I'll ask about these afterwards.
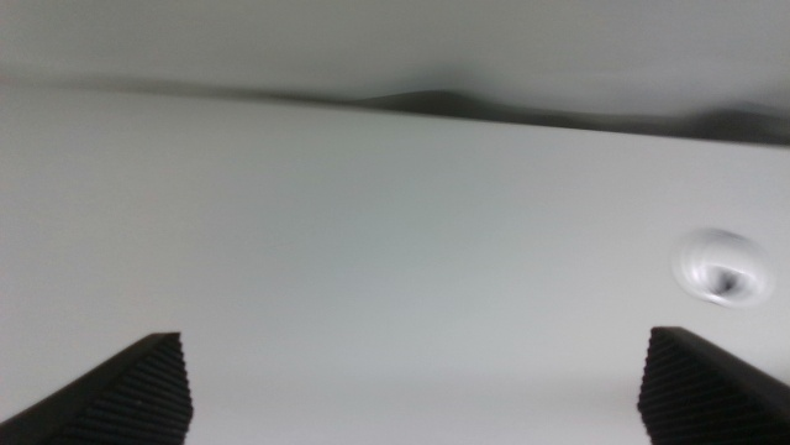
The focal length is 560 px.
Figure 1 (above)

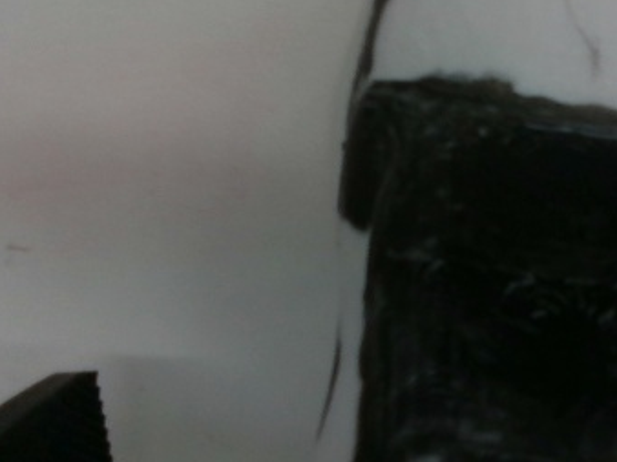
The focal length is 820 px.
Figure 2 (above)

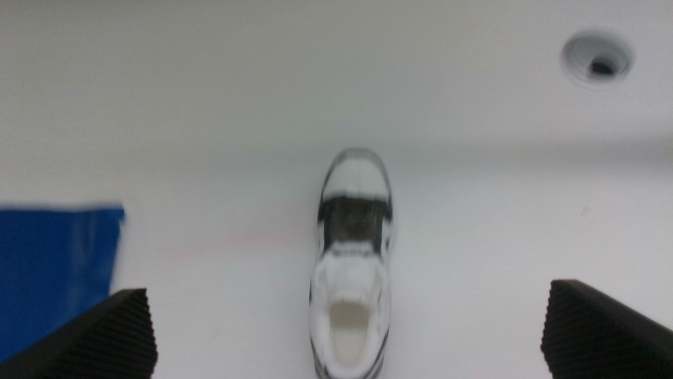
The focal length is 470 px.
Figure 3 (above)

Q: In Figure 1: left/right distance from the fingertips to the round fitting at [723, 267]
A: Right: 22.8 cm
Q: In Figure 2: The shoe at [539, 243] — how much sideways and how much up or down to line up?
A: Right: 0.6 cm, up: 4.0 cm
